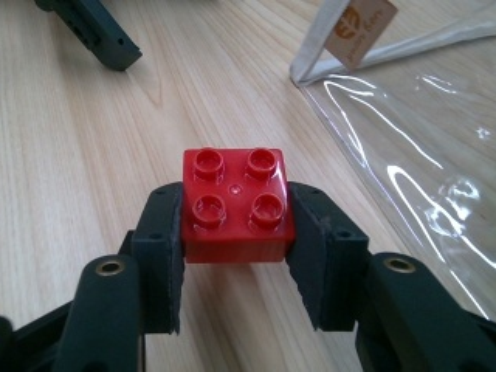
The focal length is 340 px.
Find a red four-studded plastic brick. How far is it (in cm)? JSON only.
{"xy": [237, 222], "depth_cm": 8.8}
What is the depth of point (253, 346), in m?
0.111
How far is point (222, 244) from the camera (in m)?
0.086
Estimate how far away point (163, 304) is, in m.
0.070
